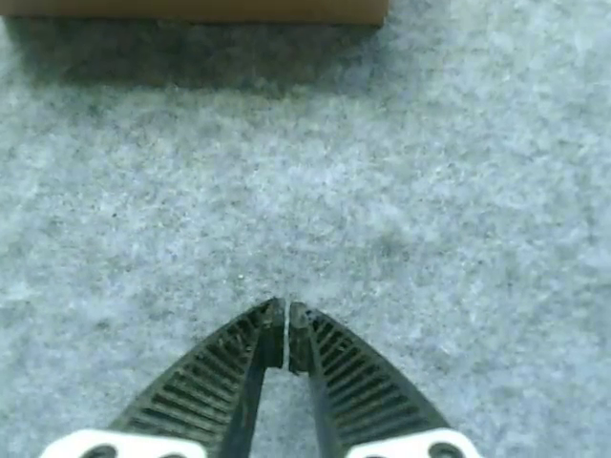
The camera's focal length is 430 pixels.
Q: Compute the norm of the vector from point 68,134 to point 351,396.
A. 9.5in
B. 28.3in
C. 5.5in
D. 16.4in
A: C.
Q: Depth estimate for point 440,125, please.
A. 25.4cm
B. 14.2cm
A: B.
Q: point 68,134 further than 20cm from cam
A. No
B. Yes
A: A.
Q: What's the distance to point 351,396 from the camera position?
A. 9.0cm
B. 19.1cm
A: A.
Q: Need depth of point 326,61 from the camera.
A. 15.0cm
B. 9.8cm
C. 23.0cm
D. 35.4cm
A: A.
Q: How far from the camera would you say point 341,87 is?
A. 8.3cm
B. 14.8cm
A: B.
